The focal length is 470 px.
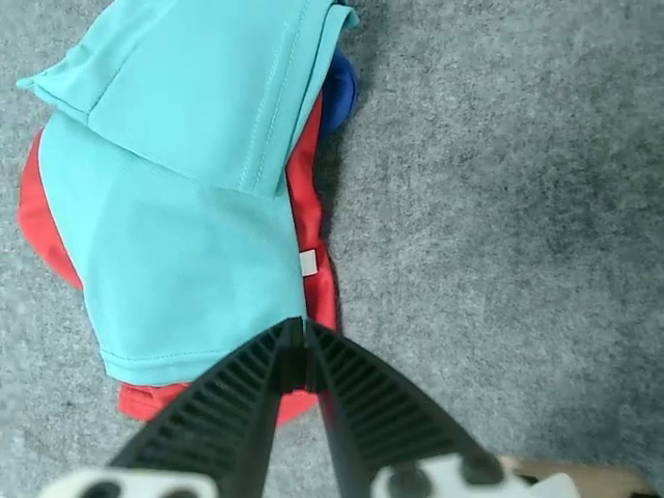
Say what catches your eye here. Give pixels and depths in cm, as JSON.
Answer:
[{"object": "red shirt", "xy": [324, 272], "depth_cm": 26.0}, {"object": "teal shirt", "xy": [188, 198], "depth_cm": 22.4}]

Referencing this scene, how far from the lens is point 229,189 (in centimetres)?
21.9

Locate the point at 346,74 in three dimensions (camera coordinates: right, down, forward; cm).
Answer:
(0.8, -8.7, 23.3)

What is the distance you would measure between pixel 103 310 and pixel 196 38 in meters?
0.155

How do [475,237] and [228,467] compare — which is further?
[475,237]

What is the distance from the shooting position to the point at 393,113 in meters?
0.259

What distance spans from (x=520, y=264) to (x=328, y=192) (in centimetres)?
11.0

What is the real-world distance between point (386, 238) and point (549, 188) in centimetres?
8.5

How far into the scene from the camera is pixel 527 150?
237 millimetres

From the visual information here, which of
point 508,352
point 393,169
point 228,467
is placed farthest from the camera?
point 393,169

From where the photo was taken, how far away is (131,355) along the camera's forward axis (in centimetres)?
26.5

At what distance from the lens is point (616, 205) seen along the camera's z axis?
22.4 cm

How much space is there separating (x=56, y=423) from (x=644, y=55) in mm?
414

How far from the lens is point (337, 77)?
234 millimetres

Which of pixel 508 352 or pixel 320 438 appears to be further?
pixel 320 438

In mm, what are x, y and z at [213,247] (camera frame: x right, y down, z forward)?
(-59, -1, 235)

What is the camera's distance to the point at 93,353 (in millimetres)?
319

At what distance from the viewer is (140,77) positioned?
221mm
